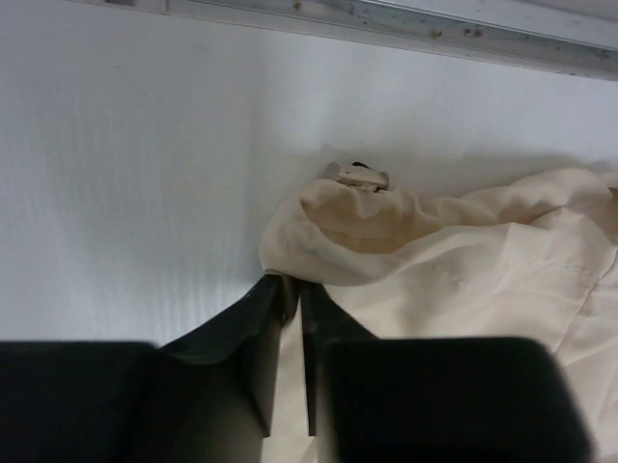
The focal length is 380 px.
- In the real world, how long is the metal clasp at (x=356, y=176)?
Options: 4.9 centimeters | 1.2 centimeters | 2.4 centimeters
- 2.4 centimeters
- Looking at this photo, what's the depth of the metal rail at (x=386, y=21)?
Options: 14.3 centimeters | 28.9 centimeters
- 14.3 centimeters
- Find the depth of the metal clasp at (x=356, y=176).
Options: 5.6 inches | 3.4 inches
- 5.6 inches
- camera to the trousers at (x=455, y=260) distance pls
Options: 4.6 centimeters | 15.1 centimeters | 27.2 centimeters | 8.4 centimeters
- 15.1 centimeters
